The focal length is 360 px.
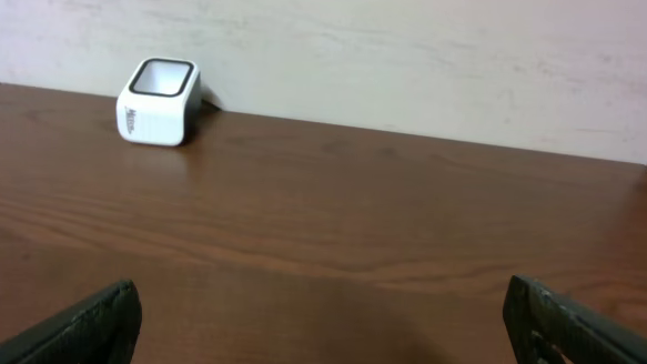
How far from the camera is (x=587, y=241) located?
416 mm

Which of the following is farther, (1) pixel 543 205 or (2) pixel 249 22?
(2) pixel 249 22

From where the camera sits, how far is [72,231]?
1.070 ft

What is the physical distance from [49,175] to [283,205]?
263 mm

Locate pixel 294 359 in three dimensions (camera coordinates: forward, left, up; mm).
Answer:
(252, 20, -124)

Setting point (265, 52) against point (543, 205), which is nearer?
point (543, 205)

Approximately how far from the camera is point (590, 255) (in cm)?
39.4

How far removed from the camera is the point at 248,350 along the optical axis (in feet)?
0.827

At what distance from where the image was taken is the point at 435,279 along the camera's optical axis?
0.334 metres

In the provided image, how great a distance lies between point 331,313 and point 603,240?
34.8 centimetres

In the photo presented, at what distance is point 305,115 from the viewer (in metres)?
0.598

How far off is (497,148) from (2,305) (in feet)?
2.143

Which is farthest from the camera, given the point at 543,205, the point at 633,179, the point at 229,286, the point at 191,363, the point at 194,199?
the point at 633,179

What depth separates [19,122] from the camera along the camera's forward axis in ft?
1.588

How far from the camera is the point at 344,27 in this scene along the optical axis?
0.521m

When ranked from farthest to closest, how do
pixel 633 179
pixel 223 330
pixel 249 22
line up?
pixel 633 179, pixel 249 22, pixel 223 330

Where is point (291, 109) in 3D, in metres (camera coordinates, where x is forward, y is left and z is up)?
(0.594, 0.053, 0.120)

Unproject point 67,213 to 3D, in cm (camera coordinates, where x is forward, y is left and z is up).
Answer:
(34.5, 25.1, -3.1)

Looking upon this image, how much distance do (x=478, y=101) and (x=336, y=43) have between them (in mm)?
243

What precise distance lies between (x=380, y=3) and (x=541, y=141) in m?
0.353

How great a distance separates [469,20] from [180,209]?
0.461 meters

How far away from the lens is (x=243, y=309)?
0.922 feet
